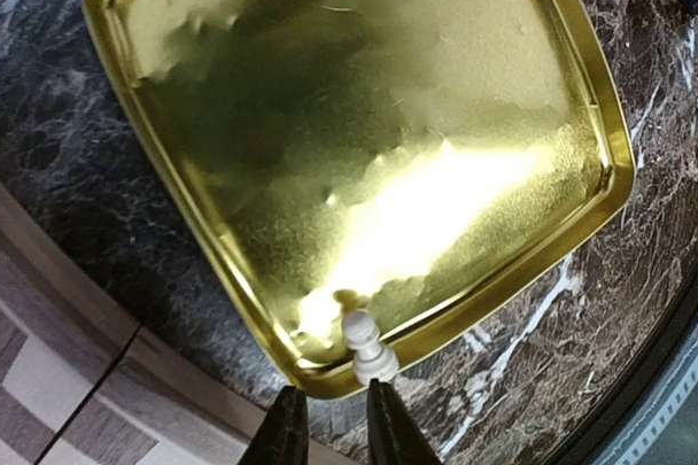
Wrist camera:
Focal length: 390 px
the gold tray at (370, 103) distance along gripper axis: 6.9 centimeters
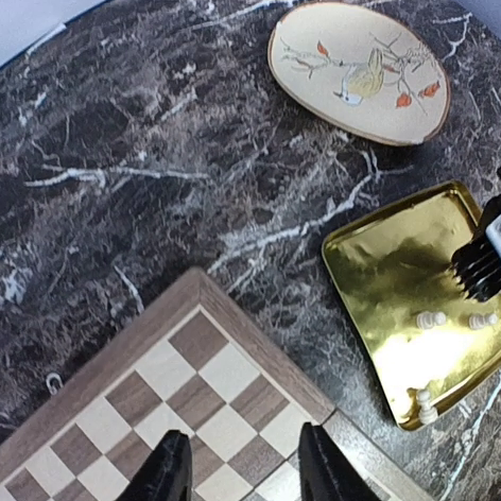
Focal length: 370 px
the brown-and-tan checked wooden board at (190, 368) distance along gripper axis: 12.1 centimeters
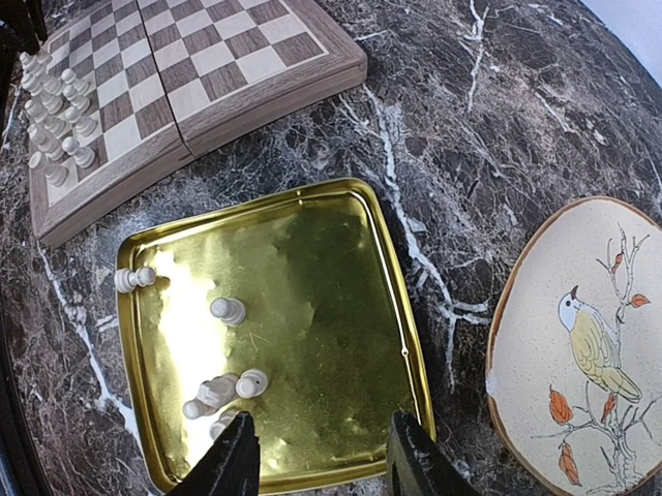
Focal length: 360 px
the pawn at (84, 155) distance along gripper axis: 15.9 centimeters
